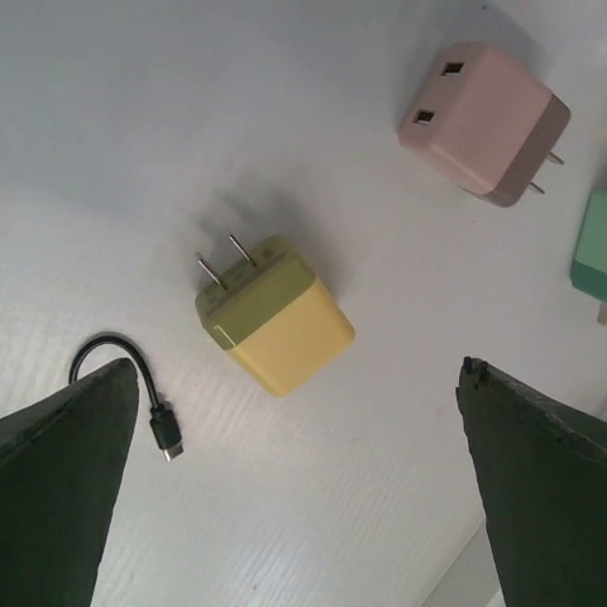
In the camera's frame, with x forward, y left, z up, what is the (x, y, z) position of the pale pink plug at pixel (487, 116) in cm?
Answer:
(17.9, -6.1, 6.3)
